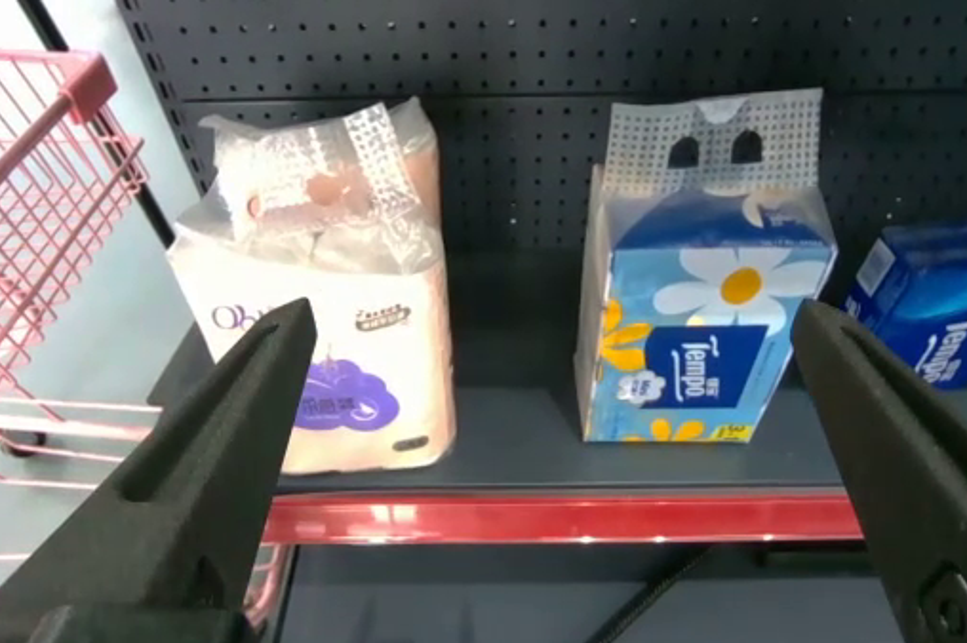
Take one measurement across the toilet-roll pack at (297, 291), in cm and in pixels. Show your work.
True size ≈ 15.3 cm
Opposite edges: (188, 299), (444, 281)
Apparent size = √((444 - 188)² + (299 - 281)²) = 257 px
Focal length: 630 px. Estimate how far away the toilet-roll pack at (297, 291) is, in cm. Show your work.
Depth = focal length · true size / apparent size = 630 · 15.3 / 257 = 37.5 cm
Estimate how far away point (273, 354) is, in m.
0.11
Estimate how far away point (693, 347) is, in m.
0.42
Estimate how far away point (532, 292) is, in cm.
61.8
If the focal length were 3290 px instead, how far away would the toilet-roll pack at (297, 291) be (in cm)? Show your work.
Depth = focal length · true size / apparent size = 3290 · 15.3 / 257 = 195.9 cm
